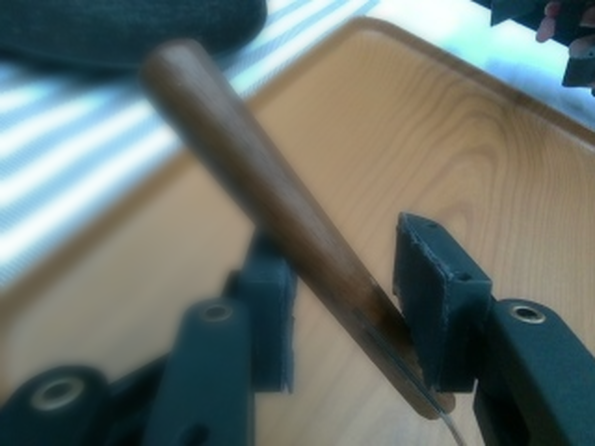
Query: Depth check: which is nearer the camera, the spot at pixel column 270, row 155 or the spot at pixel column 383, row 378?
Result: The spot at pixel column 270, row 155
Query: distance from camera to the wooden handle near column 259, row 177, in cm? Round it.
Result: 8 cm
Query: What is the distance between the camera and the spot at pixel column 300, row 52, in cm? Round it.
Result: 31 cm
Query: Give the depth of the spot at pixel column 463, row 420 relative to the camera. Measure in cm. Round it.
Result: 16 cm
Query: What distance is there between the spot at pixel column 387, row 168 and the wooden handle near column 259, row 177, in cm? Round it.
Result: 18 cm
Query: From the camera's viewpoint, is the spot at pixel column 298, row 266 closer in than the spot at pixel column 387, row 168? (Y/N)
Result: Y
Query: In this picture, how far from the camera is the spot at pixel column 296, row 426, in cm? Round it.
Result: 15 cm
